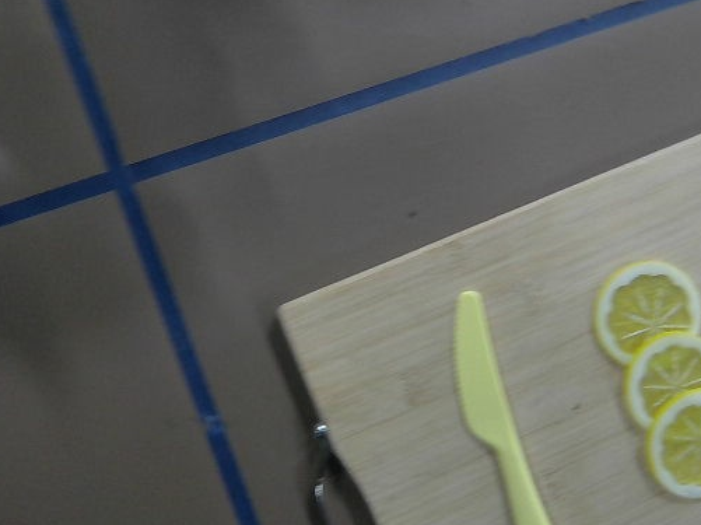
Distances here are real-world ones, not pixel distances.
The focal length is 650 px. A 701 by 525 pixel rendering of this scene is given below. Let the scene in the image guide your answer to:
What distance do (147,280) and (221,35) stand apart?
13.4 cm

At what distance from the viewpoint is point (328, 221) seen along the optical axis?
345 mm

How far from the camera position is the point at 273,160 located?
13.55 inches

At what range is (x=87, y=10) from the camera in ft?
1.113

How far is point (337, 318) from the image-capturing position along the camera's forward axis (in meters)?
0.330

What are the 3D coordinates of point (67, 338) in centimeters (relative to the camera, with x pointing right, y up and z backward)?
(-14.2, -3.8, -33.7)

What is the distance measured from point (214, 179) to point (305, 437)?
0.467 feet

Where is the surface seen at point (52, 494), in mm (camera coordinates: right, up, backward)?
(-148, -116, -335)

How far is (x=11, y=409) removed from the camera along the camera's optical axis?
1.099ft

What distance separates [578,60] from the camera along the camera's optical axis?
354mm

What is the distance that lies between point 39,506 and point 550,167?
317 millimetres

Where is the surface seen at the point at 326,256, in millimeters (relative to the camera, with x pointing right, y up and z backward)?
(-12, 3, -345)

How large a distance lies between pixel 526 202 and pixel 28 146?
262 mm

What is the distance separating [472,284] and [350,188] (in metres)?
0.082

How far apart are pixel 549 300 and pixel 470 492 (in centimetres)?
10.6

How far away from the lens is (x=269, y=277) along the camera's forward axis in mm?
343

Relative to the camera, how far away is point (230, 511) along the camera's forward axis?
34.1 centimetres

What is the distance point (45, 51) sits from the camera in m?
0.338
